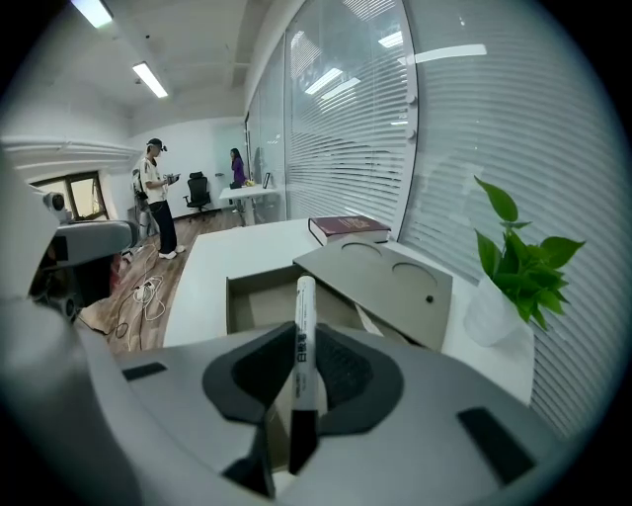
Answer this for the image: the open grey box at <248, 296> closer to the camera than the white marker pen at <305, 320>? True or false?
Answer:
False.
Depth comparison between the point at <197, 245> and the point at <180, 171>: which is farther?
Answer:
The point at <180, 171>.
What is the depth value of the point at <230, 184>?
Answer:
Roughly 190.1 centimetres.
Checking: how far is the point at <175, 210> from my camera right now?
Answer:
Roughly 290.6 centimetres.
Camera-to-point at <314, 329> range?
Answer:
Roughly 10.6 centimetres.
